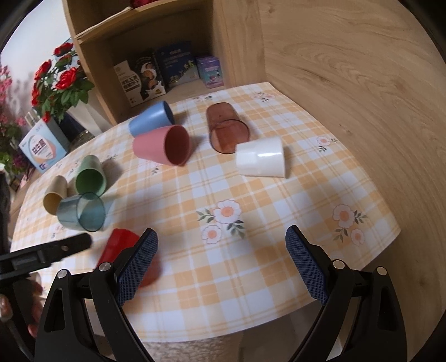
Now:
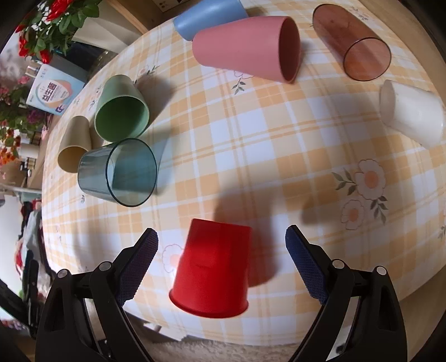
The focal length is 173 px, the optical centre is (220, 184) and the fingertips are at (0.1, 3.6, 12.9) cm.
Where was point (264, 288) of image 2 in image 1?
[155, 287]
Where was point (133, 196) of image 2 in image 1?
[89, 229]
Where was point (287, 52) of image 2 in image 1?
[175, 147]
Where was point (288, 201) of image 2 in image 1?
[168, 230]
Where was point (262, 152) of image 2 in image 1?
[158, 205]
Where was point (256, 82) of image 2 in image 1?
[164, 168]
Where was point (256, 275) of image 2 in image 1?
[149, 277]
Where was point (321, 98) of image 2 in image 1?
[198, 171]
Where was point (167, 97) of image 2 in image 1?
[118, 176]
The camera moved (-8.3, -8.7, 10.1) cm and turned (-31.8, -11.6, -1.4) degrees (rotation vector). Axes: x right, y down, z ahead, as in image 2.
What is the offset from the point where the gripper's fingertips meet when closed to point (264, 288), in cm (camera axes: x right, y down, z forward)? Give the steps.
In image 1: (155, 287)
Lens distortion: noticeable, but triangulation still works here
Corrected for the turn = (155, 287) rotated by (31.8, 11.6, 1.4) degrees = (198, 178)
Shift in y = 178 - 288 = -110 px
Pixels from centre = 178 - 184 = -6 px
Depth = (focal length × move down - pixels from centre × move ahead) / shift = (173 × (-8.7) - (-6) × 10.1) / (-110) = (-1505.1 - (-60.6)) / (-110) = -1444.5 / (-110) = 13.1 cm
Right of the camera ≈ 4.0 cm
Down from the camera ≈ 9.3 cm
Offset = (right, down, depth) - fingertips = (4.0, 9.3, 13.1) - (0.1, 3.6, 12.9) = (3.9, 5.7, 0.2) cm
Between the fingers? no
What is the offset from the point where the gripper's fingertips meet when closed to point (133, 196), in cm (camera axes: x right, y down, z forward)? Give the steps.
In image 1: (89, 229)
Lens distortion: too large to triangulate
Depth by eye ≈ 18.1 cm
Right of the camera ≈ -9.9 cm
Down from the camera ≈ 1.3 cm
Offset = (right, down, depth) - fingertips = (-9.9, 1.3, 18.1) - (0.1, 3.6, 12.9) = (-10.0, -2.3, 5.2) cm
Between the fingers? no
